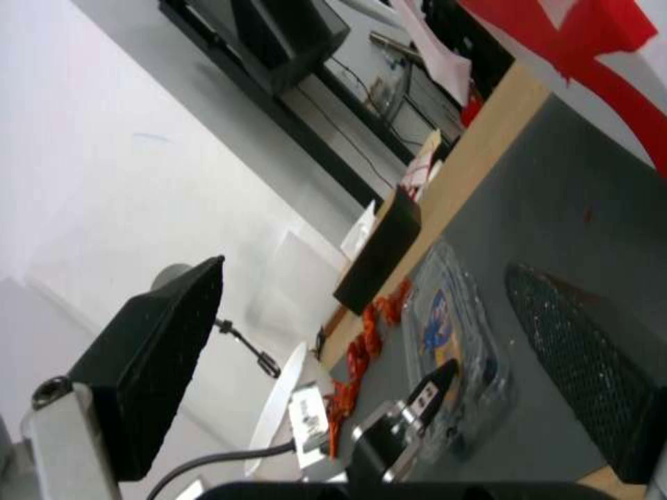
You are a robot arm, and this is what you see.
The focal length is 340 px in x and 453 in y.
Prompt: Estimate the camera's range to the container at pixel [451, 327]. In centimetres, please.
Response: 39.5 centimetres

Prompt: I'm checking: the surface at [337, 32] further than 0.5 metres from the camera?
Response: yep

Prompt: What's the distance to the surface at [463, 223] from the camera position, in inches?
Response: 21.4 inches

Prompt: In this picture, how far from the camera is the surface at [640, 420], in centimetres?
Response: 6.7 centimetres

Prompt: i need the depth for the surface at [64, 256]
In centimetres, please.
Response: 115.1 centimetres

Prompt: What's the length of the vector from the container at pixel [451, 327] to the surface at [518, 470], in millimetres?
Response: 152 millimetres

